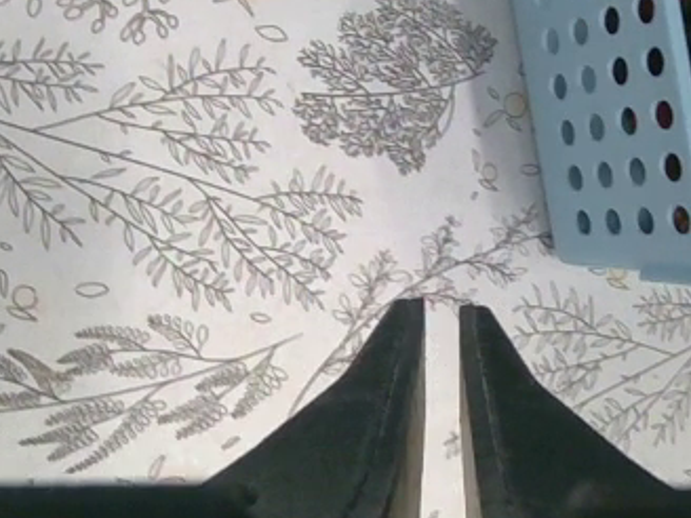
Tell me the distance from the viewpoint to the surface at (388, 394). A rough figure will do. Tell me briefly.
103 mm.

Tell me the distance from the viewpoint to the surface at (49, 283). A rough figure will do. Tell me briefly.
248 mm.

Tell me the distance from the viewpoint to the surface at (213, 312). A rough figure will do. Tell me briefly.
266 mm.

